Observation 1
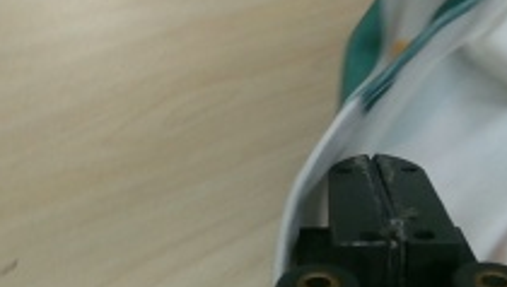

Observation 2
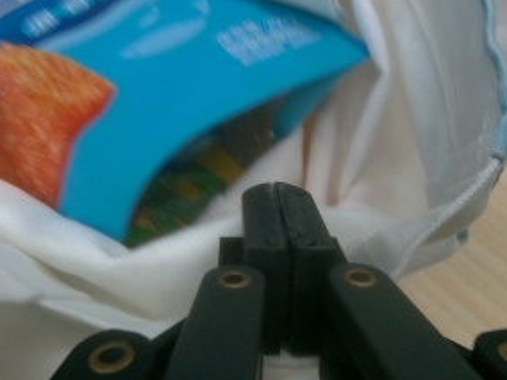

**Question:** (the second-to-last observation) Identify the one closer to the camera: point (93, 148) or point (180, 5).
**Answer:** point (93, 148)

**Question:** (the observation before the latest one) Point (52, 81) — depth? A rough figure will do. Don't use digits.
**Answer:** twenty-six centimetres

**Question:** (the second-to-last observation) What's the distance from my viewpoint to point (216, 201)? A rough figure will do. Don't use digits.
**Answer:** twenty-three centimetres

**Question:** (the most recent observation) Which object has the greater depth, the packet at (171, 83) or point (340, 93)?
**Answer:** point (340, 93)

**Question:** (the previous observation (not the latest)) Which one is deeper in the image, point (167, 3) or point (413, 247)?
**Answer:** point (167, 3)

